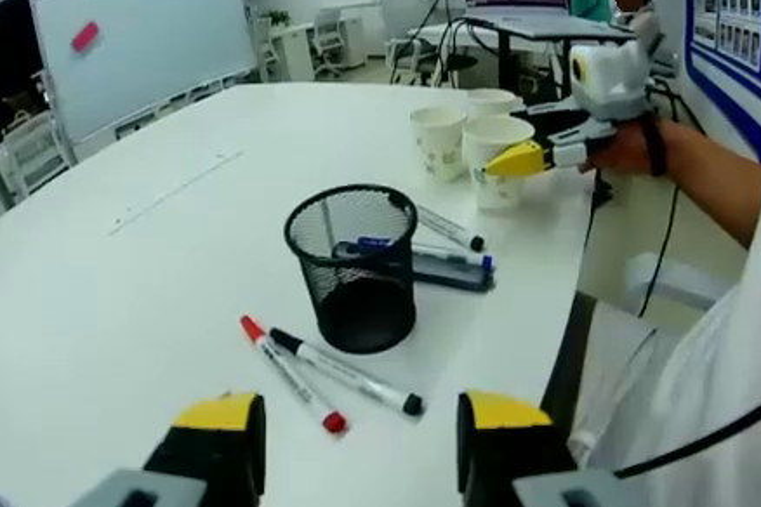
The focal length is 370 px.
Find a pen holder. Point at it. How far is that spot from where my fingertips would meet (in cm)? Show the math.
Where the fingertips would meet: pixel (353, 360), depth ≈ 12.4 cm
Pen holder: pixel (360, 296), depth ≈ 23.2 cm
Forward = object depth - fingertip depth = 23.2 - 12.4 = 10.8 cm
Right of the fingertips ≈ 0.2 cm
Down from the fingertips ≈ -0.1 cm
Distance = √(forward² + right² + down²) = √(10.8² + 0.2² + (-0.1)²) = 10.8 cm
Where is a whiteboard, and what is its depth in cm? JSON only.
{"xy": [167, 14], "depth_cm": 111.9}
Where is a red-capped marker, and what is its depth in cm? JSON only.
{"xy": [330, 417], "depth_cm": 21.3}
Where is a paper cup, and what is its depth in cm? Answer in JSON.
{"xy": [442, 125], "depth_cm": 40.6}
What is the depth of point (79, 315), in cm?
33.1
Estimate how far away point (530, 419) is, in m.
0.08
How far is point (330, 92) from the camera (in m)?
0.94
